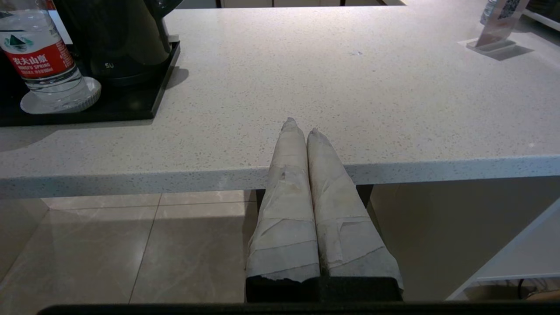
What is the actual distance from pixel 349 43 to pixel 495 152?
1.100 feet

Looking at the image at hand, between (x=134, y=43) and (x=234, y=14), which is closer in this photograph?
(x=134, y=43)

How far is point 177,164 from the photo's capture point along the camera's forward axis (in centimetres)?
32.3

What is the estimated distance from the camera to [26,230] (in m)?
1.184

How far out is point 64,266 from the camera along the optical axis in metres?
1.125

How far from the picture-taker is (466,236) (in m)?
0.620

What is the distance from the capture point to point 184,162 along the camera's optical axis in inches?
12.75

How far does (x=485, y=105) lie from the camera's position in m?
0.392

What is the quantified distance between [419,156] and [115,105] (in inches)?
16.47

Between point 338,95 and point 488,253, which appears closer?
point 338,95

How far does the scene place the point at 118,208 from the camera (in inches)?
52.02

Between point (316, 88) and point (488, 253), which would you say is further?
point (488, 253)

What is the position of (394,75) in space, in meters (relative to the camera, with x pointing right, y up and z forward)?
(0.186, 0.135, 0.455)

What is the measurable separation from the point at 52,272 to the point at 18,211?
0.979 feet

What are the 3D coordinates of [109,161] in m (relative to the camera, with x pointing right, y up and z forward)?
(-0.203, -0.003, 0.330)

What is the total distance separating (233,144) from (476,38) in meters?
0.545

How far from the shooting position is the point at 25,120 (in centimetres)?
37.3

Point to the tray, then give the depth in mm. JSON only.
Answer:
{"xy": [149, 110], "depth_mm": 381}
